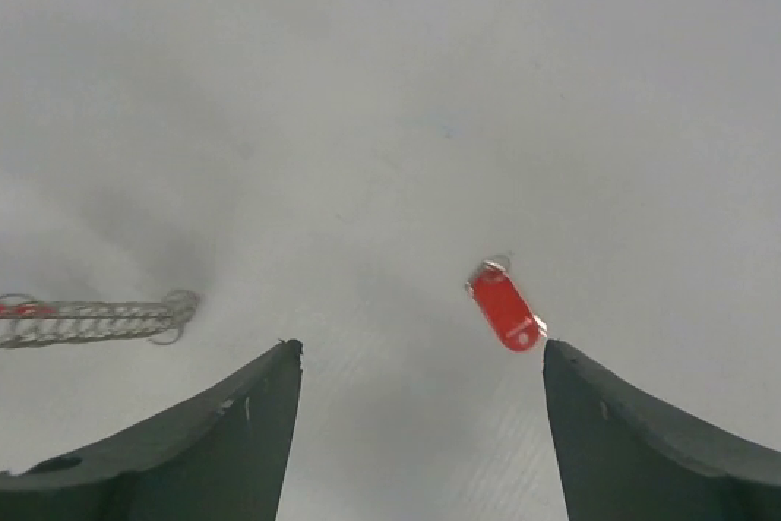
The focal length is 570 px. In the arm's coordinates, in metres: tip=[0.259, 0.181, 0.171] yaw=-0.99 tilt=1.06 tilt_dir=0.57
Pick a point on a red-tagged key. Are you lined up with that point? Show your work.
Red-tagged key: pixel (505, 308)
Spot straight below the gripper: (421, 370)
Error right in the picture ≈ 0.046 m
Error up in the picture ≈ 0.033 m
Picture right, in the arm's axes = (cos(yaw), sin(yaw)) = (cos(-0.99), sin(-0.99)) = (0.549, -0.836)
Picture up, in the arm's axes = (-sin(yaw), cos(yaw)) = (0.836, 0.549)
Move = error right × picture right + error up × picture up = 0.046 × (0.549, -0.836) + 0.033 × (0.836, 0.549) = (0.053, -0.020) m
Target = tip + move = (0.259, 0.181) + (0.053, -0.020) = (0.312, 0.161) m
Distance to move = √(0.053² + (-0.020)²) = 0.057 m
Lined up (within 0.02 m)? 0.057 ≥ 0.02, so no
